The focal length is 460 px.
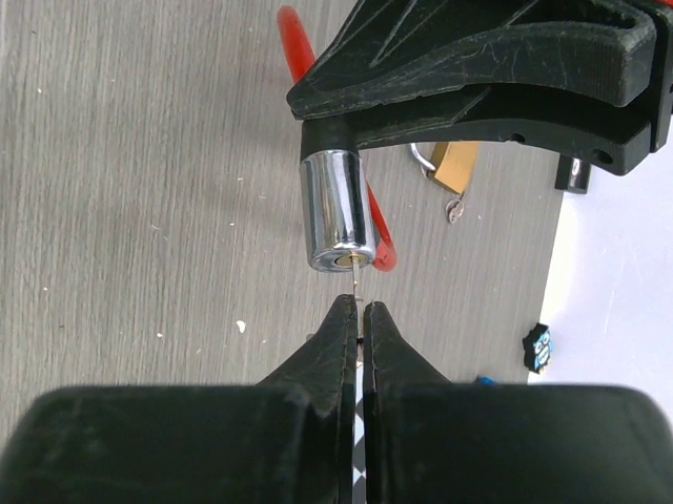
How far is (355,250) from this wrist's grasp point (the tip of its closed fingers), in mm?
19

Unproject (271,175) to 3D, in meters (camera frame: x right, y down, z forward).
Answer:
(-0.050, -0.060, 0.365)

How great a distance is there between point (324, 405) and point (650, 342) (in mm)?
713

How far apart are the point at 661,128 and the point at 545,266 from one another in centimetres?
58.7

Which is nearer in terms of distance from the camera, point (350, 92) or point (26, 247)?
point (350, 92)

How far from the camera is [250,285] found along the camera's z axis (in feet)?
1.217

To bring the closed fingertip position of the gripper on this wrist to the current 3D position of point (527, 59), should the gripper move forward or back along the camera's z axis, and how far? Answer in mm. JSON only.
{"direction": "back", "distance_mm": 24}

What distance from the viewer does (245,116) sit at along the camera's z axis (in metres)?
0.344

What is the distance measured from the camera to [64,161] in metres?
0.281

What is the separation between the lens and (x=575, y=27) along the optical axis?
110 millimetres

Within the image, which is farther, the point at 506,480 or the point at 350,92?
the point at 350,92

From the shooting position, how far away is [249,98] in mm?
343

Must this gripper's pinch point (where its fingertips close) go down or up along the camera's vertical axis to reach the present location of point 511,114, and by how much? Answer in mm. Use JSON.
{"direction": "up", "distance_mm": 66}

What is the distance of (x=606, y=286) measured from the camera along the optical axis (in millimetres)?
645

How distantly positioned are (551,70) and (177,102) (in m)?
0.258

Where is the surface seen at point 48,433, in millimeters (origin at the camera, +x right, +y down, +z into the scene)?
(-20, 13, 34)

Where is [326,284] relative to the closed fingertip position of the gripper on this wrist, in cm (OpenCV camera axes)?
(-1.7, 1.2, 26.8)

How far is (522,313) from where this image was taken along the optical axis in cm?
65.3

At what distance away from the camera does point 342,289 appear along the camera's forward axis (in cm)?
43.1

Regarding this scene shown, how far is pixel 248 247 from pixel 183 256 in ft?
0.167

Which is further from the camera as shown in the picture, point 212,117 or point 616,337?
point 616,337

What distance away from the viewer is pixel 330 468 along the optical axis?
0.057m

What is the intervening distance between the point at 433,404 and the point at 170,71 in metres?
0.325

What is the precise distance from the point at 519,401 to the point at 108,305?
0.322 metres

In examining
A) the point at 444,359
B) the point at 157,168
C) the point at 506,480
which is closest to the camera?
the point at 506,480

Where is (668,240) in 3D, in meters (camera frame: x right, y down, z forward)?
(0.456, -0.015, 0.586)

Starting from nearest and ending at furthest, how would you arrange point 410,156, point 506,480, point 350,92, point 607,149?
1. point 506,480
2. point 607,149
3. point 350,92
4. point 410,156
